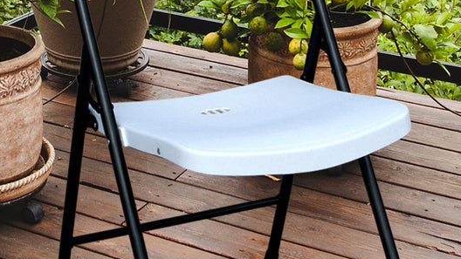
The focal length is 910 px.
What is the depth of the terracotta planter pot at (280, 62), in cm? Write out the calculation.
Opposite edges: (248, 48), (377, 57)
Real span ≈ 39.1 cm
Span in pixels = sqrt((377 - 248)^2 + (57 - 48)^2) = 129 px
Distance from the camera = focal length * real span / span in pixels = 910 * 39.1 / 129 = 275.8 cm
